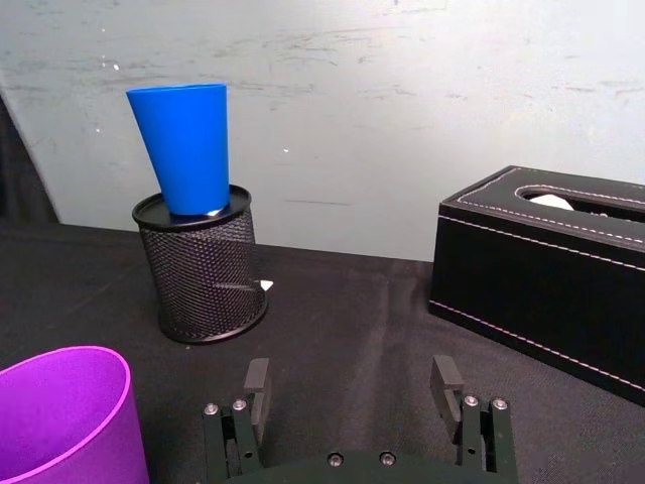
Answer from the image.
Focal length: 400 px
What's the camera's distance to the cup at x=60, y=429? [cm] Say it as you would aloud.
seventeen centimetres
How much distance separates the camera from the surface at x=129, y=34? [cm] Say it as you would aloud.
sixty-eight centimetres
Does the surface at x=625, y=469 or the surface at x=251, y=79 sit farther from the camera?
the surface at x=251, y=79
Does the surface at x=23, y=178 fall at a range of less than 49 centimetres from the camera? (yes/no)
no
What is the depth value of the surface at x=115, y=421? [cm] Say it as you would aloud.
fourteen centimetres
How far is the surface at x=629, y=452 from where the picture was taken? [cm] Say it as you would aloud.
twenty-one centimetres
